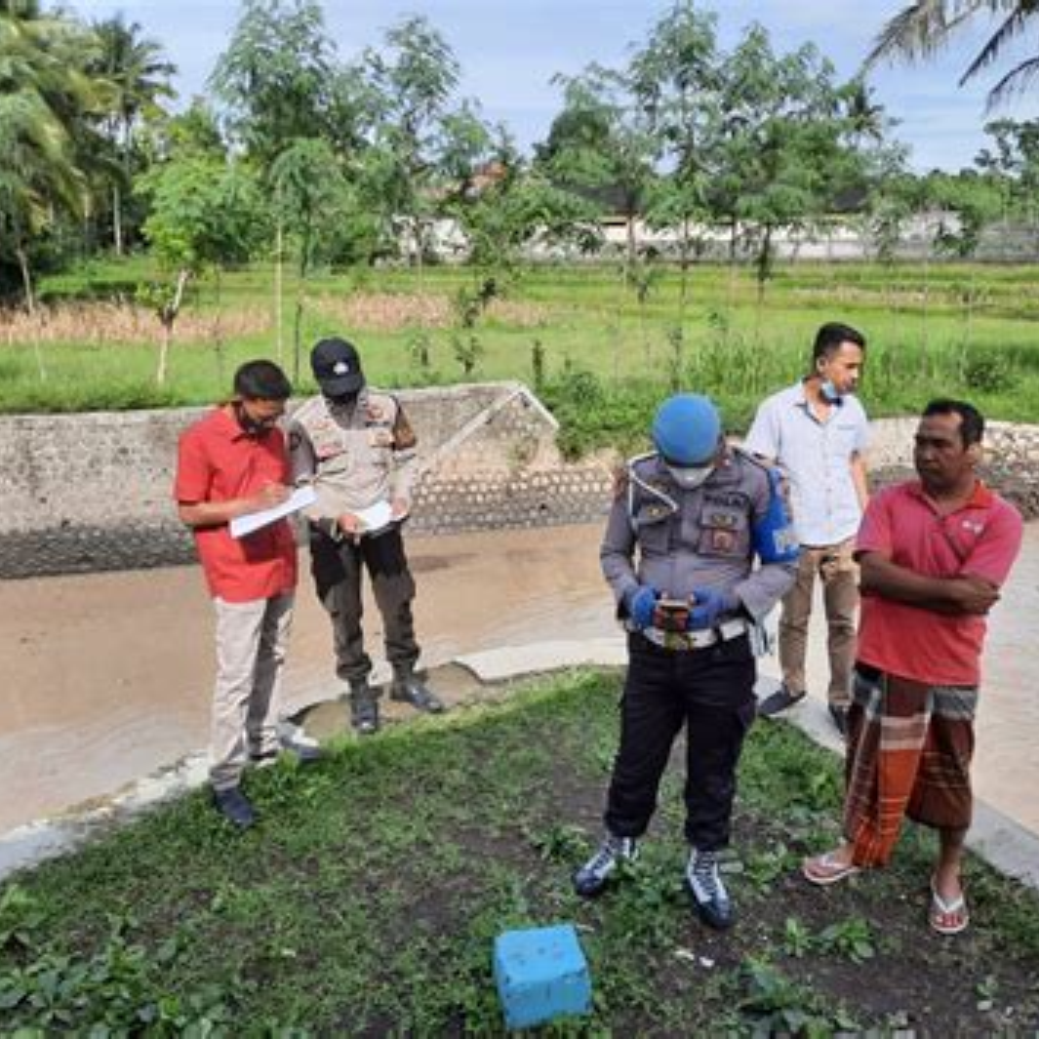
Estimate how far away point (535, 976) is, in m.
2.699
